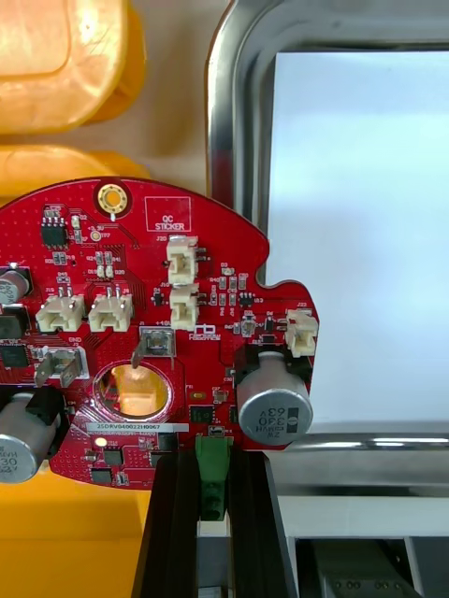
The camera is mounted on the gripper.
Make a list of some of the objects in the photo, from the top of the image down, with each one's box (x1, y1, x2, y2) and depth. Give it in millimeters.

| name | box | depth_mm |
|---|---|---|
| yellow plastic bin | [0, 0, 146, 135] | 100 |
| metal tray | [207, 0, 449, 495] | 128 |
| white paper sheet | [268, 51, 449, 431] | 178 |
| yellow plastic bin | [0, 145, 150, 206] | 111 |
| yellow plastic bin | [0, 471, 150, 598] | 281 |

